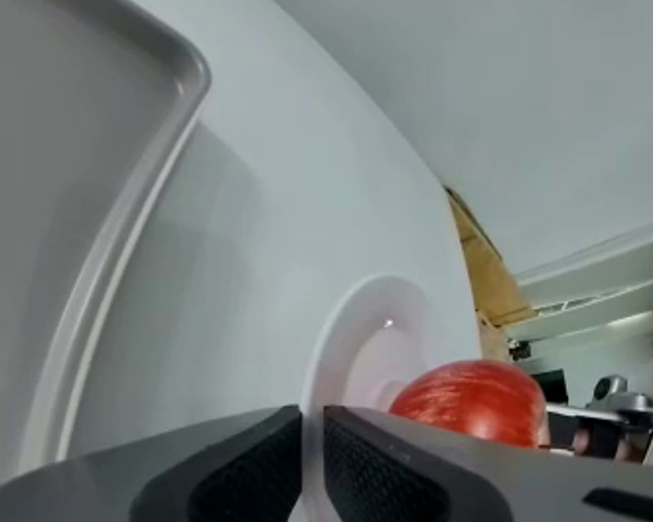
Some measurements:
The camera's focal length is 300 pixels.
> How much distance separates the camera from the spot at x=72, y=247, in m? Digits only.
0.074
> Relative to the camera, is the spot at x=411, y=123 farther off than the spot at x=468, y=194? Reply YES or NO.
NO.
> The spot at x=549, y=117 further away than the spot at x=229, y=182? Reply YES or NO.
YES.
> What is the depth value of the spot at x=541, y=36, in m? Digits only.
0.414
> From this vantage point, how far off is the spot at x=377, y=64, in m? Digits only.
0.489
> Judging from the image, how far is the spot at x=72, y=247 from the spot at x=468, y=194, in m? Digits only.
0.913
> Taking depth into account, what's the distance between the spot at x=541, y=36 and the spot at x=411, y=123, in m? Digits only.
0.314
